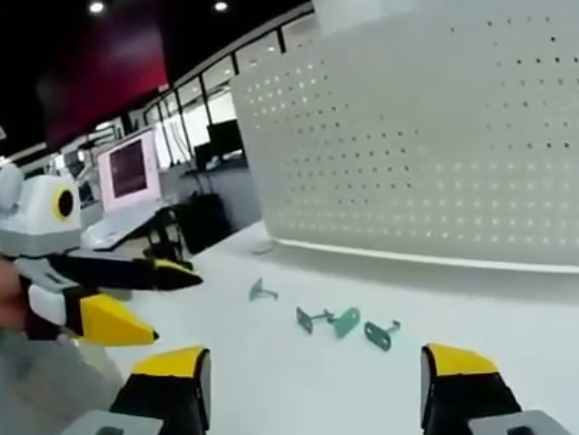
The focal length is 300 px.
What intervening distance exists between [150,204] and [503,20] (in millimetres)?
938

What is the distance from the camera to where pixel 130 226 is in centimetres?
76.4

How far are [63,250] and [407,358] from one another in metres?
0.349

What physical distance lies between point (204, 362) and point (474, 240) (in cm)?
40.5

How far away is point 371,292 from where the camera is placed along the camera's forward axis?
415 mm

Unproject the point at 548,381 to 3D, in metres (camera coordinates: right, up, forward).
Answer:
(0.233, -0.157, 0.172)

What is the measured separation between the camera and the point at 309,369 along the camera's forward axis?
307 millimetres

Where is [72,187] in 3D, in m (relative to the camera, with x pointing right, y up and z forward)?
(-0.189, 0.024, 0.214)

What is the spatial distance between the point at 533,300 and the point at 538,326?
1.95 inches

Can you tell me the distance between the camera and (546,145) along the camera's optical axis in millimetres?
260

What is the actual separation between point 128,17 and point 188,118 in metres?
5.214

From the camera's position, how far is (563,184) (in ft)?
0.848

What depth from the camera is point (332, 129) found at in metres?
0.469

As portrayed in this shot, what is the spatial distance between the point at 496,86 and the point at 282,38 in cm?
416.2

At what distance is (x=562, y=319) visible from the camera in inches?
8.83

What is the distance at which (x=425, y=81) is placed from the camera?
338 millimetres

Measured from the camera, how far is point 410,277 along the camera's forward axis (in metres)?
0.420

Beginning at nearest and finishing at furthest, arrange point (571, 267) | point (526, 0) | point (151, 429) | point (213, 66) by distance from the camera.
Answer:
1. point (151, 429)
2. point (526, 0)
3. point (571, 267)
4. point (213, 66)

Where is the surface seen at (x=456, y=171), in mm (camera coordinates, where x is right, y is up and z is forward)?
(222, 61, 360)

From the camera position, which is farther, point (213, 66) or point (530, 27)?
point (213, 66)

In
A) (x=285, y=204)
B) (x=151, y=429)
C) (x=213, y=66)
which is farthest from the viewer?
(x=213, y=66)

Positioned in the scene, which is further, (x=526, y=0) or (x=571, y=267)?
(x=571, y=267)

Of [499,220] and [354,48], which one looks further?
[354,48]
